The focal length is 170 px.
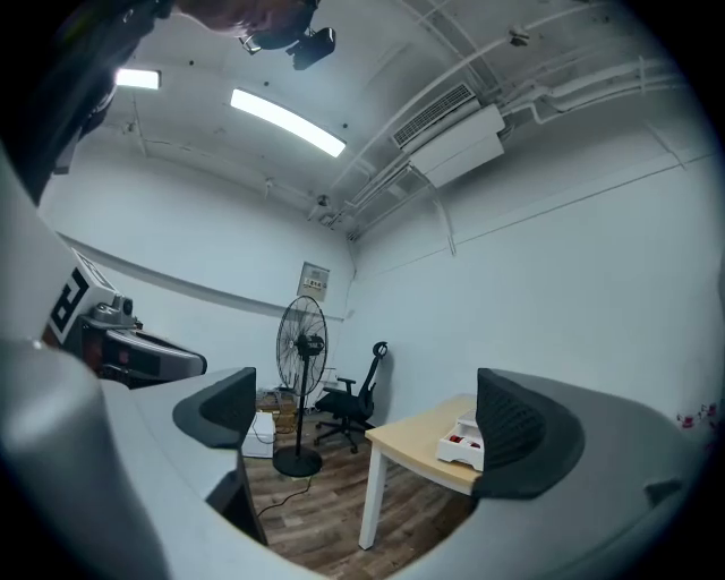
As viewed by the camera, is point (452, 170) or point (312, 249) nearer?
point (452, 170)

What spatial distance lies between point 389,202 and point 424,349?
7.018ft

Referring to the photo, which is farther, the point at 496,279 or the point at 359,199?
the point at 359,199

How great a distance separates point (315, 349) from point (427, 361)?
3.414 ft

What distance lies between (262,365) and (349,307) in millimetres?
1541

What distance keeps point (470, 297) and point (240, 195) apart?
313.4cm

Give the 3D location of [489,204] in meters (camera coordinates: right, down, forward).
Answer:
(1.257, -0.820, 1.362)

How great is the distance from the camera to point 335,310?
2662 mm

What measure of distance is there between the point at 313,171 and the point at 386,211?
1211 mm

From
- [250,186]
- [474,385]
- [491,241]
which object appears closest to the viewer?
[474,385]

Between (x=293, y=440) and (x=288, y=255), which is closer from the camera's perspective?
(x=293, y=440)

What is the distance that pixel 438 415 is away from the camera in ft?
2.344

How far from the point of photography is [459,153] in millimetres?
1270

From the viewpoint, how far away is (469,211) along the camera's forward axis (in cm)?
153.8

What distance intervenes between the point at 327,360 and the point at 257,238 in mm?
2041

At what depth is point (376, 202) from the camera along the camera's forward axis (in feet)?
8.232

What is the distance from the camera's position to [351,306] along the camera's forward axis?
2.752 metres

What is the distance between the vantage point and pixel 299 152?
5.914 feet

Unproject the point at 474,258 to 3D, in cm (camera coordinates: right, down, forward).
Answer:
(102.9, -26.5, 140.5)

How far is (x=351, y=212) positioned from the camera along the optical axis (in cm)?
258.7

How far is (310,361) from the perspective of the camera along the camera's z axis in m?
1.256

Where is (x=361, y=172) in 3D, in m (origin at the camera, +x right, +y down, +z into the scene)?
(-0.005, -1.572, 2.090)

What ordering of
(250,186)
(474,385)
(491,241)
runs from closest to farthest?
1. (474,385)
2. (491,241)
3. (250,186)
